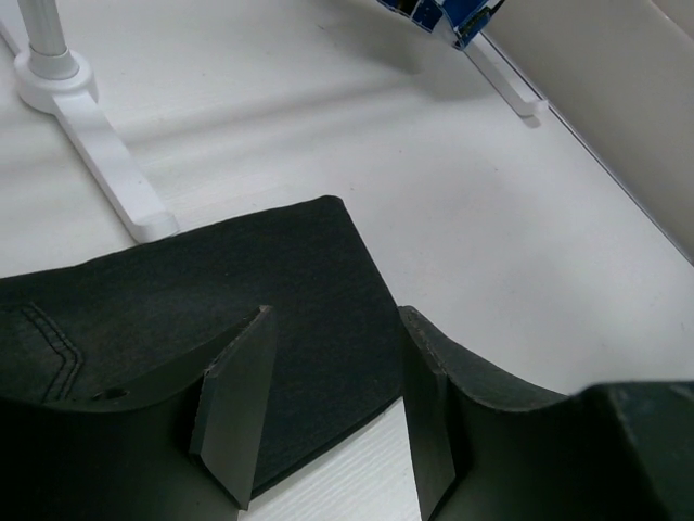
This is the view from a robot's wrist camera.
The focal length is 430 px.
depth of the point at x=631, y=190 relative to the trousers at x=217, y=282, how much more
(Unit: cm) 29.2 cm
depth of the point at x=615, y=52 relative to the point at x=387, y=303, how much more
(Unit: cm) 22.7 cm
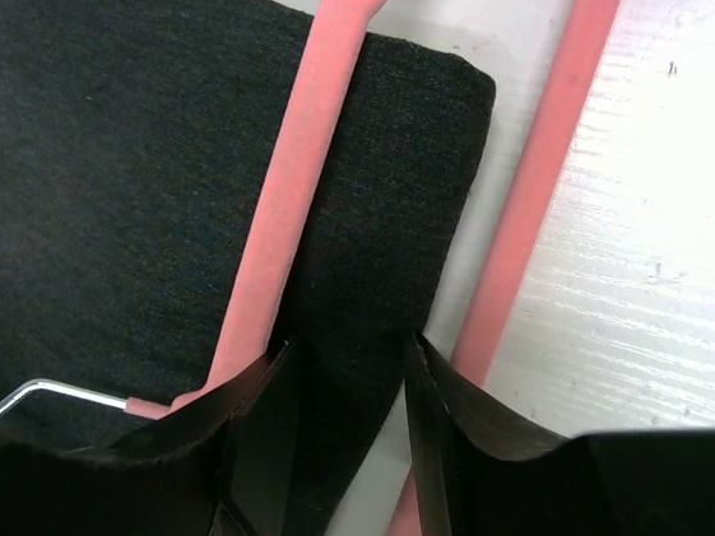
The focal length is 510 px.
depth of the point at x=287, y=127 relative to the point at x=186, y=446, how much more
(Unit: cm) 7.2 cm
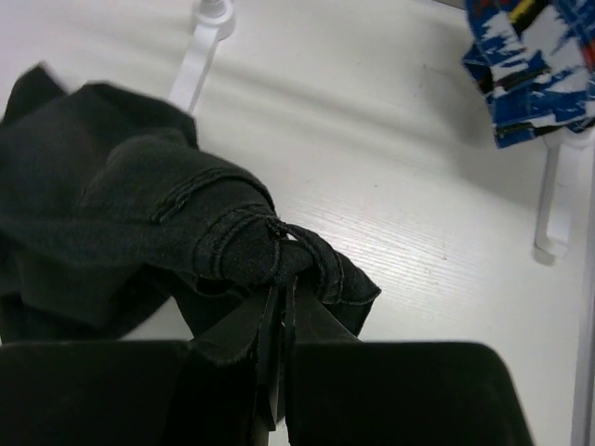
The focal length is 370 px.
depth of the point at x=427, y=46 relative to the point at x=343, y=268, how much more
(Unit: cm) 39.6 cm
